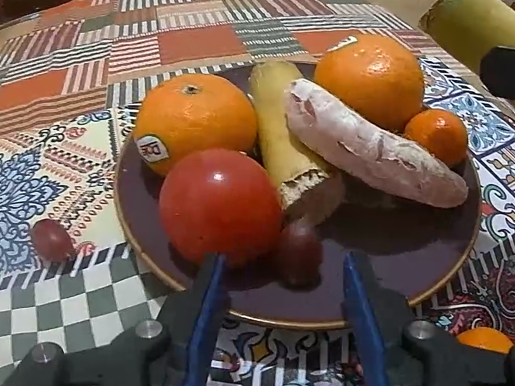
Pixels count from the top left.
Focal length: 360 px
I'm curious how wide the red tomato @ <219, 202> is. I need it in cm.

Maybe 4.5 cm.

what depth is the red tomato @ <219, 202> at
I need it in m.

About 0.127 m.

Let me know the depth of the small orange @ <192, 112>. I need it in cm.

Maybe 16.0 cm.

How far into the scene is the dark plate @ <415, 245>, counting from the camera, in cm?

Its depth is about 16.1 cm.

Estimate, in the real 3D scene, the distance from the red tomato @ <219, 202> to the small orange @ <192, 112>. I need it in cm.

roughly 5.4 cm

